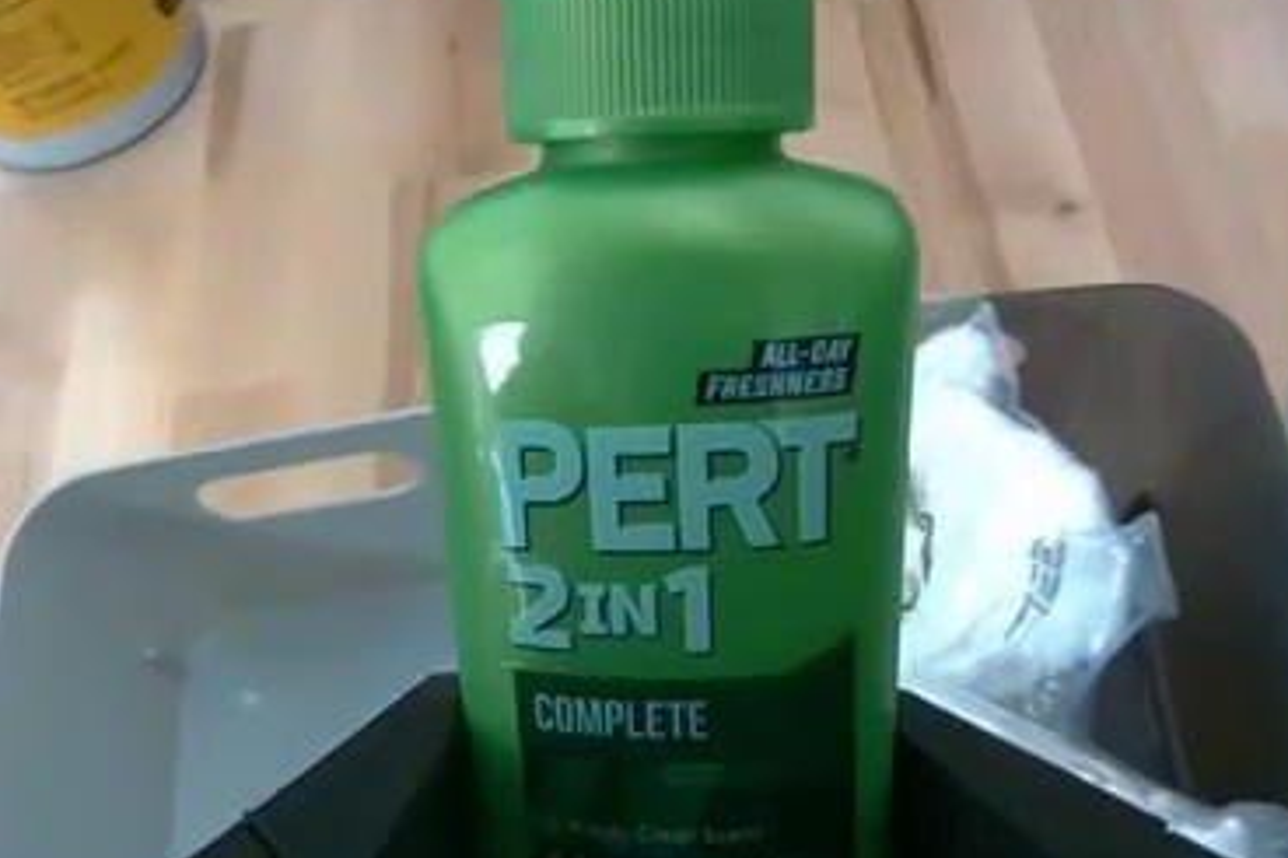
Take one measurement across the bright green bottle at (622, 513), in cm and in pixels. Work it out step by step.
Actual size: about 3.5 cm
Edge pixels: (446, 513), (904, 513)
Size in the image = 904 - 446 = 458 px
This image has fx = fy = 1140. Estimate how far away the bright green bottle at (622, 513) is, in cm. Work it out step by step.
Distance = focal length * actual size / size in the image = 1140 * 3.5 / 458 = 8.7 cm
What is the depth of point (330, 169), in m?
0.419
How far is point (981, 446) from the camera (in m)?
0.232
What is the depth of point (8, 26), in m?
0.387
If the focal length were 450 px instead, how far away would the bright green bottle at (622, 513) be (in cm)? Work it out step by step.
Distance = focal length * actual size / size in the image = 450 * 3.5 / 458 = 3.4 cm
